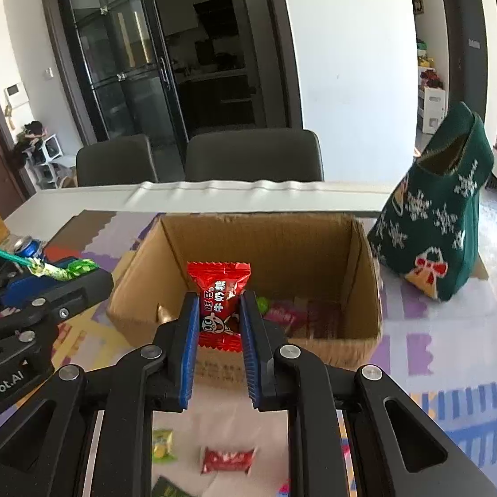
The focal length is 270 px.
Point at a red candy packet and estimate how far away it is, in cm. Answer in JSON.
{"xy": [218, 298], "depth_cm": 11.1}
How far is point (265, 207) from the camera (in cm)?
58.2
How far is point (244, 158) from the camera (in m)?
0.70
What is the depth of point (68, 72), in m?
1.51
